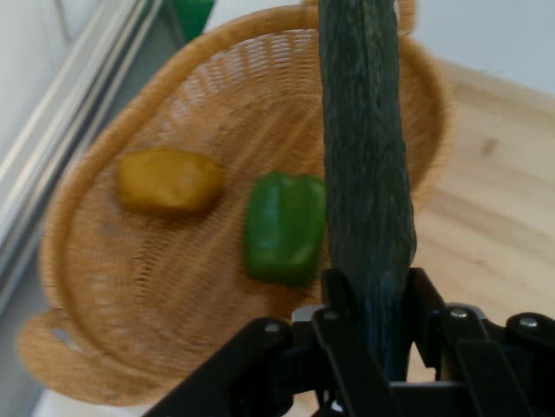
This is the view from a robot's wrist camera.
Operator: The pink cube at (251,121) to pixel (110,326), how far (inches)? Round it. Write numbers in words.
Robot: Can't see any pink cube
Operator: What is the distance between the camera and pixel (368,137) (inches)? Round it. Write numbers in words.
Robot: Seven inches
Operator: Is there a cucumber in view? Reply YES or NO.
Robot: YES
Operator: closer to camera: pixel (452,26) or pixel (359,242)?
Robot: Pixel (359,242)
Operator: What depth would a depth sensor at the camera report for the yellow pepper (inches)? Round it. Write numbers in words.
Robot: Seventeen inches
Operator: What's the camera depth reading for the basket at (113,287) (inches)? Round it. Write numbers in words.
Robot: Seventeen inches
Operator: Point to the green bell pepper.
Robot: (283,228)
